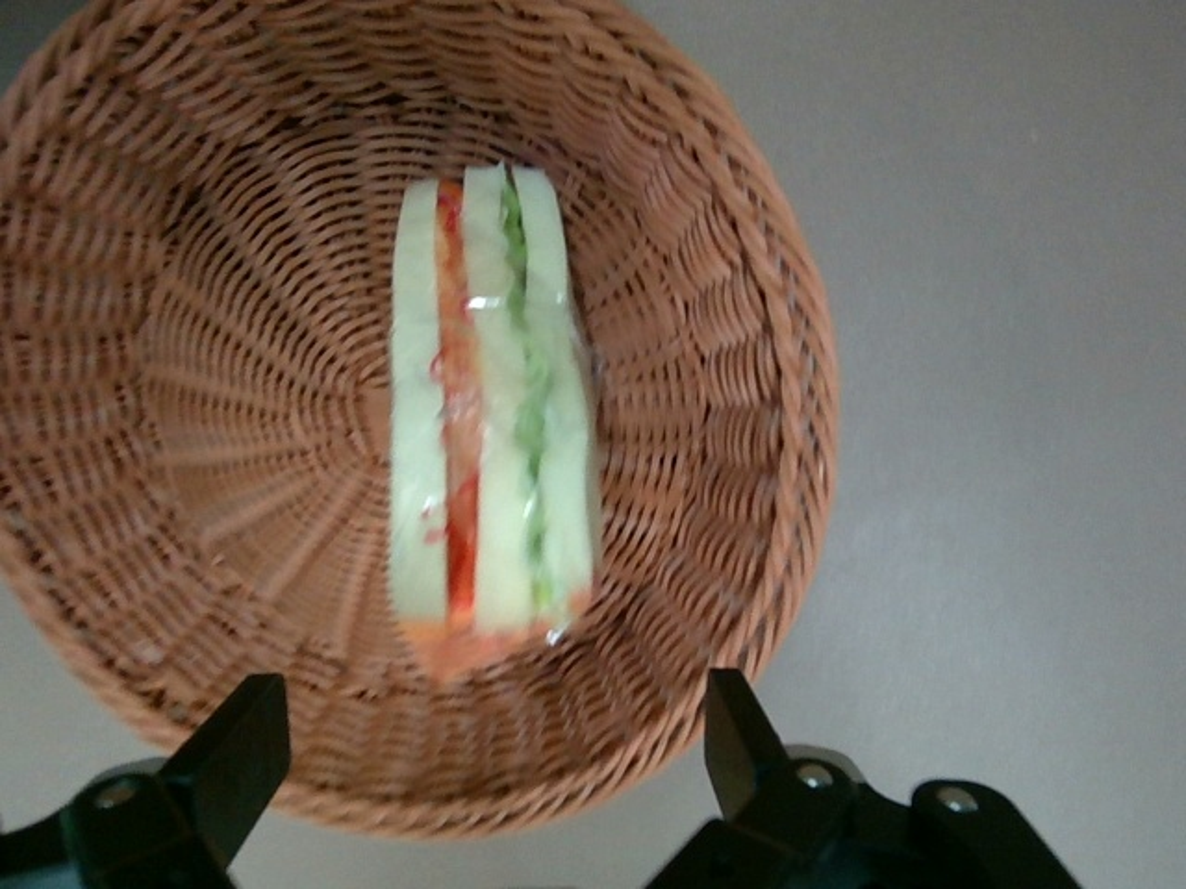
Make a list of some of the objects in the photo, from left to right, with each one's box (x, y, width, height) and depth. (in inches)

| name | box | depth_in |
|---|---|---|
| brown wicker basket | [0, 0, 838, 835] | 10.1 |
| wrapped sandwich | [389, 165, 211, 511] | 7.3 |

